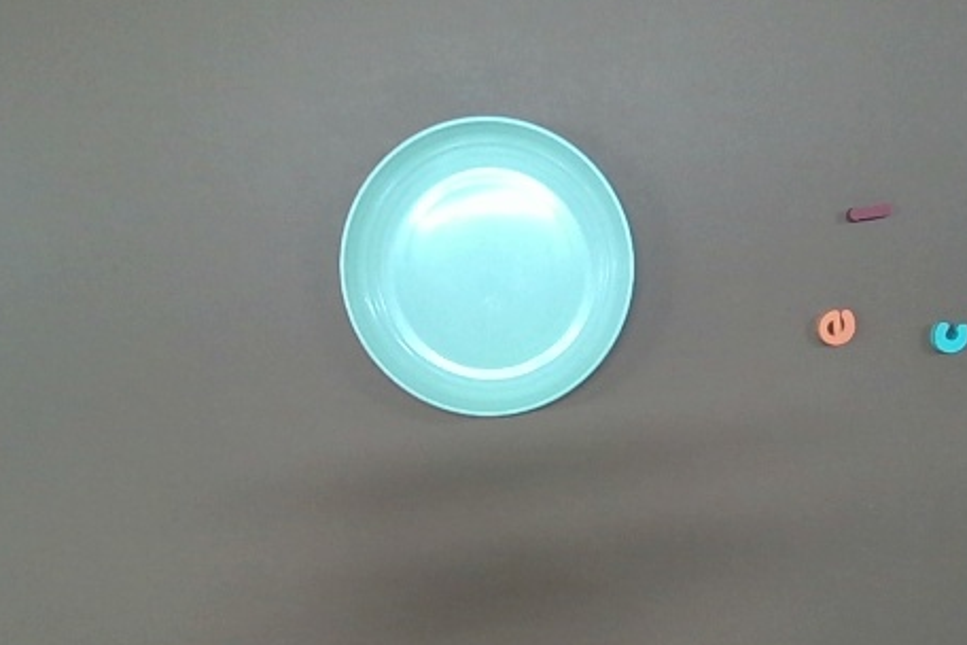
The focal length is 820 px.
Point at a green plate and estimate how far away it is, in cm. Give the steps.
Location: (488, 240)
Edges: (487, 117), (487, 414)
Span in the image = 414 − 117 = 297 px
True span ≈ 19.8 cm
Distance from the camera = focal length × true span / span in the image = 820 × 19.8 / 297 = 54.7 cm
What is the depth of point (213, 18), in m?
0.543
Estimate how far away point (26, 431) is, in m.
0.602
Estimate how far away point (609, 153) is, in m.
0.561
